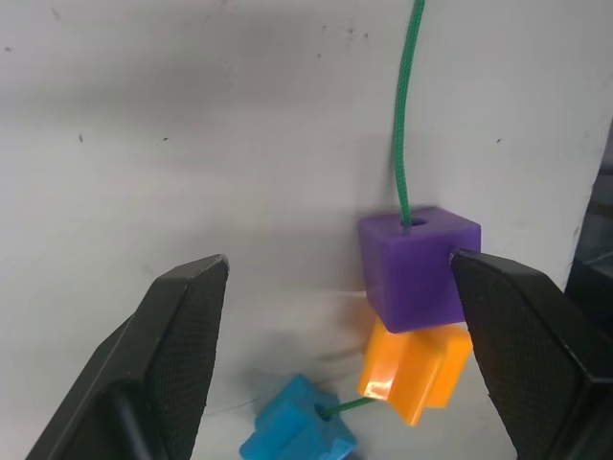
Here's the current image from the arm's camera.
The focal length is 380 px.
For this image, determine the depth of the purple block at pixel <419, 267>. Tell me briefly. Close to 10.3 cm.
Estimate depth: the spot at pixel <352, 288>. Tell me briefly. Its depth is about 13.9 cm.
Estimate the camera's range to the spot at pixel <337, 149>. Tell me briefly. Its depth is about 12.1 cm.
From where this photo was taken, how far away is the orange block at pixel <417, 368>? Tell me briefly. Roughly 11.7 cm.
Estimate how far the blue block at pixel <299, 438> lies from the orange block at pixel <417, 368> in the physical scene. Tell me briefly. It's about 5.0 cm.
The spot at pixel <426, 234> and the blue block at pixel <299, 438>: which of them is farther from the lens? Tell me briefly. The blue block at pixel <299, 438> sits farther back.
